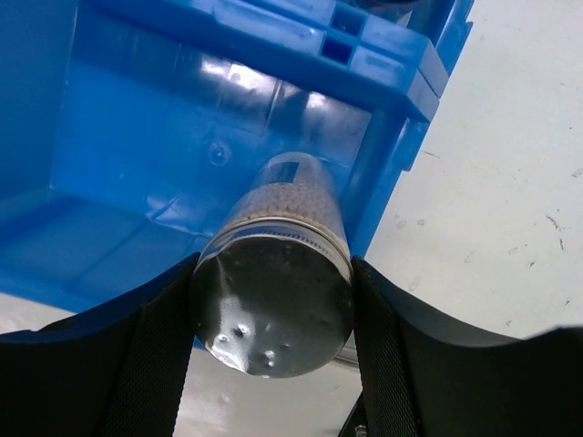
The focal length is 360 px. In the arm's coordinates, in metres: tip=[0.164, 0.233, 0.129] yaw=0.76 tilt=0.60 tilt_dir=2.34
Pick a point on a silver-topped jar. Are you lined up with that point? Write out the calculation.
Silver-topped jar: pixel (271, 299)
Spot straight below the gripper: (276, 263)
Offset right in the image ≈ 0.000 m
Offset up in the image ≈ 0.003 m
Image right, in the arm's axes = (cos(yaw), sin(yaw)) = (cos(0.76), sin(0.76)) = (0.725, 0.689)
Image up, in the arm's axes = (-sin(yaw), cos(yaw)) = (-0.689, 0.725)
Move = offset right · image right + offset up · image up = 0.000 · (0.725, 0.689) + 0.003 · (-0.689, 0.725) = (-0.002, 0.002) m
Target = tip + move = (0.164, 0.233) + (-0.002, 0.002) = (0.162, 0.235) m
Length of the move = √((-0.002)² + 0.002²) = 0.003 m
Lined up (within 0.02 m)? 0.003 < 0.02, so yes
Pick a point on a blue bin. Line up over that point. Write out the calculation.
Blue bin: pixel (147, 108)
Spot straight below the gripper: (276, 263)
Offset right in the image ≈ -0.094 m
Offset up in the image ≈ 0.064 m
Image right, in the arm's axes = (cos(yaw), sin(yaw)) = (cos(0.76), sin(0.76)) = (0.725, 0.689)
Image up, in the arm's axes = (-sin(yaw), cos(yaw)) = (-0.689, 0.725)
Move = offset right · image right + offset up · image up = -0.094 · (0.725, 0.689) + 0.064 · (-0.689, 0.725) = (-0.112, -0.018) m
Target = tip + move = (0.164, 0.233) + (-0.112, -0.018) = (0.052, 0.215) m
Length of the move = √((-0.112)² + (-0.018)²) = 0.113 m
Lined up to begin with (within 0.02 m)? 0.113 ≥ 0.02, so no
